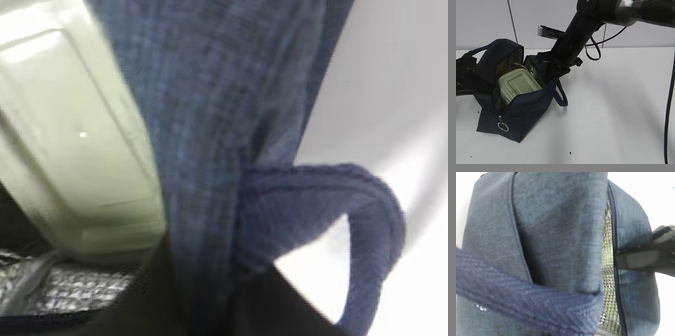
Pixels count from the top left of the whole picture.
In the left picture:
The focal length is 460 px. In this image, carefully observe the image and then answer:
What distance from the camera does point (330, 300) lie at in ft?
0.804

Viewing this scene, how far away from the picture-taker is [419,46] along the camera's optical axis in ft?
0.652

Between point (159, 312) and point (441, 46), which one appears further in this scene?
point (441, 46)

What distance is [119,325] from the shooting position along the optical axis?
0.071 metres

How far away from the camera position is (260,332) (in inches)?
2.74

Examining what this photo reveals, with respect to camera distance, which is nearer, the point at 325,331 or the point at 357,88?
the point at 325,331

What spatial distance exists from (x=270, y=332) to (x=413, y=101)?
0.165 metres

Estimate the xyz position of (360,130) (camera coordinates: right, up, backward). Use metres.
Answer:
(0.064, 0.018, -0.219)

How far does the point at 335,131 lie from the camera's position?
225 mm

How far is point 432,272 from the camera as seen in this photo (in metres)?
0.218

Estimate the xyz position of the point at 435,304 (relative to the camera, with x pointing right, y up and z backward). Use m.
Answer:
(0.097, -0.062, -0.221)

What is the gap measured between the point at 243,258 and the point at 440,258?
156mm

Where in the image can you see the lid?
(39, 94)

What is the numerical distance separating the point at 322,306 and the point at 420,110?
0.112m

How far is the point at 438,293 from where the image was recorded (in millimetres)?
219

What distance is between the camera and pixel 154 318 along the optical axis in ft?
0.240

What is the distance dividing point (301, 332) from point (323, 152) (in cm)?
16.7
